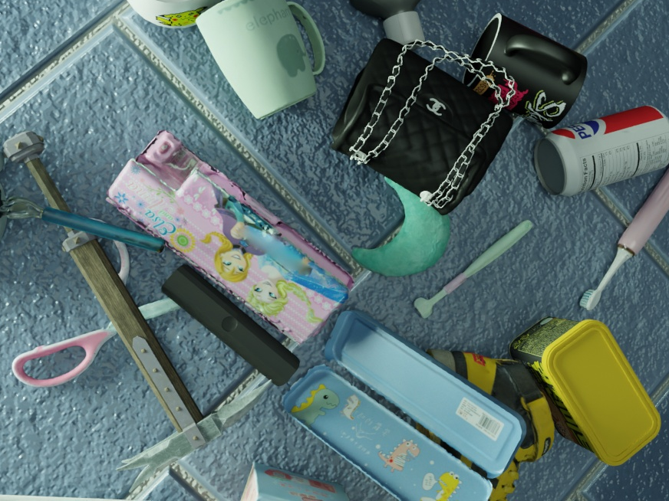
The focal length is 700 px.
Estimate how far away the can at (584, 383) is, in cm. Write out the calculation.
Opposite edges: (544, 318), (631, 457)
Actual size across the view ≈ 16.4 cm
Apparent size = √((631 - 544)² + (457 - 318)²) = 164 px
Depth = focal length · actual size / apparent size = 700 · 16.4 / 164 = 70.0 cm
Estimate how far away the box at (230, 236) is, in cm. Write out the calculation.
Opposite edges: (129, 160), (330, 315)
Actual size across the view ≈ 23.1 cm
Apparent size = √((330 - 129)² + (315 - 160)²) = 254 px
Depth = focal length · actual size / apparent size = 700 · 23.1 / 254 = 63.7 cm
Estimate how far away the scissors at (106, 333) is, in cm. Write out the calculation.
Opposite edges: (12, 373), (130, 271)
Actual size across the view ≈ 14.1 cm
Apparent size = √((130 - 12)² + (373 - 271)²) = 156 px
Depth = focal length · actual size / apparent size = 700 · 14.1 / 156 = 63.3 cm
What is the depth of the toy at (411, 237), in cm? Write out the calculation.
Opposite edges: (418, 195), (382, 275)
Actual size across the view ≈ 8.8 cm
Apparent size = √((418 - 382)² + (275 - 195)²) = 88 px
Depth = focal length · actual size / apparent size = 700 · 8.8 / 88 = 70.0 cm
